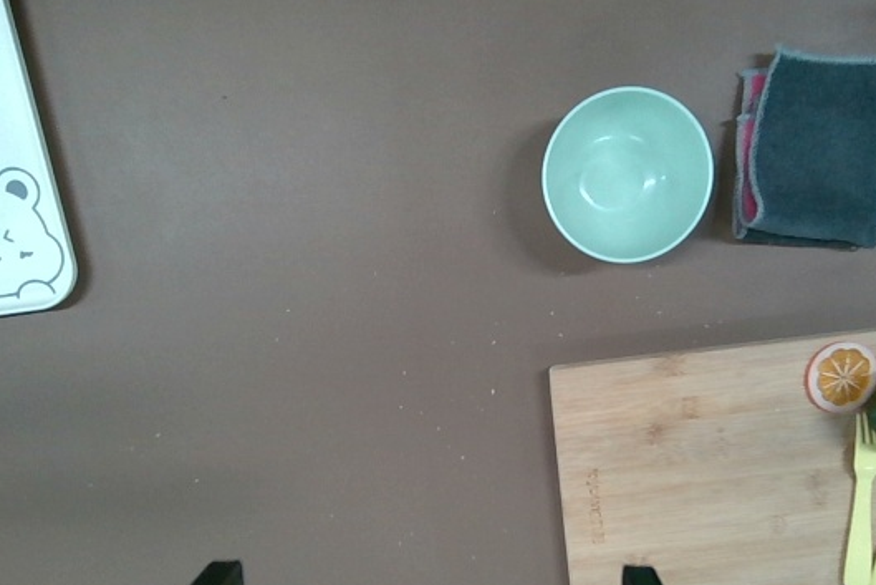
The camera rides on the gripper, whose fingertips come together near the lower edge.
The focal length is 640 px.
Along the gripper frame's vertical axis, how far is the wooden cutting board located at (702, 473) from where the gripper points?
Down by 8.5 centimeters.
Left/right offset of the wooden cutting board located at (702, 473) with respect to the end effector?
Right by 19.6 centimeters.
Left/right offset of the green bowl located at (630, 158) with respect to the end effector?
Right by 12.5 centimeters.
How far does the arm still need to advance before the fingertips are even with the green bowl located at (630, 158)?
33.2 centimeters.
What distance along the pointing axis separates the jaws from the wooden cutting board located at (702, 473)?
35.2 centimeters.
